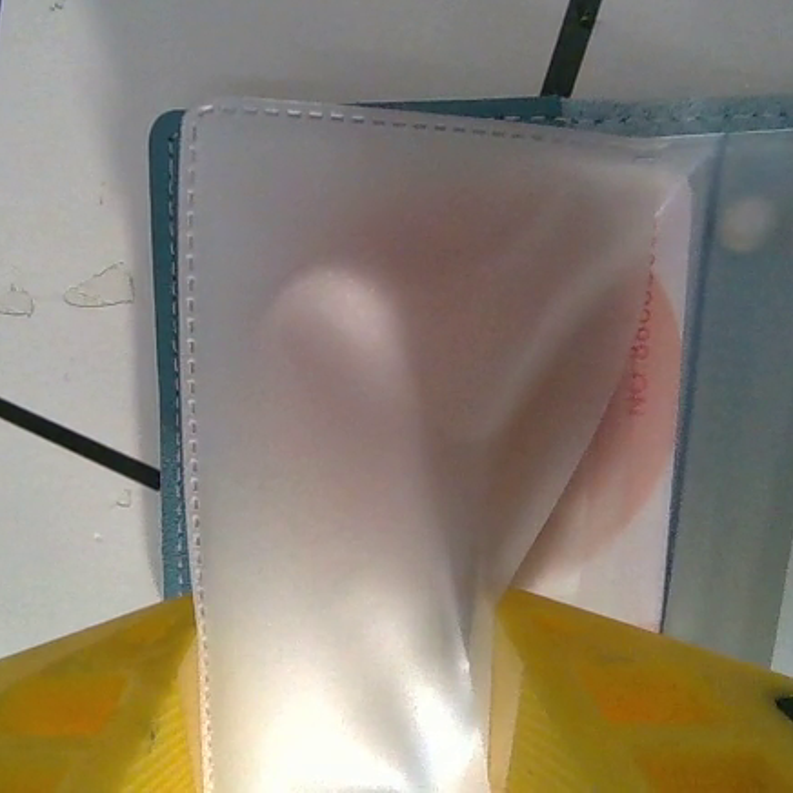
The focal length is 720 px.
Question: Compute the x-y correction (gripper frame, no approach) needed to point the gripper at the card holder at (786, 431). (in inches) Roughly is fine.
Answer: It's 2 inches to the right and 1 inch up in the gripper's frame.

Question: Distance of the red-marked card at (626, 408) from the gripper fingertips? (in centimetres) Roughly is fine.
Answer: 5 centimetres in a straight line.

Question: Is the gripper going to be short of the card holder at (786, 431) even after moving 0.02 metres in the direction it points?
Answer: no

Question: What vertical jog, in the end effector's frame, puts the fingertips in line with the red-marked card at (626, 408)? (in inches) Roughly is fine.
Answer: You'd move 1 inch up.

